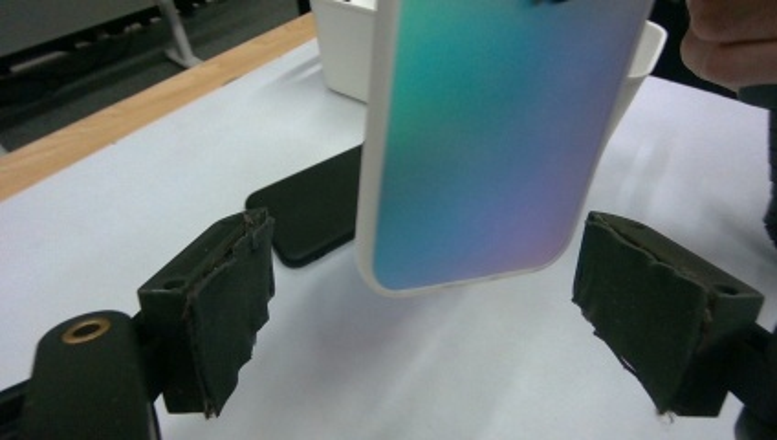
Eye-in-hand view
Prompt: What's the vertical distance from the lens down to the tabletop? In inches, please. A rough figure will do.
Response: approx. 9 inches

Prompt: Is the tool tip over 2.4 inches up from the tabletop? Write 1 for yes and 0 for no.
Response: 1

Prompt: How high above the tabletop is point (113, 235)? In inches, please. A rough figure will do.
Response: approx. 0 inches

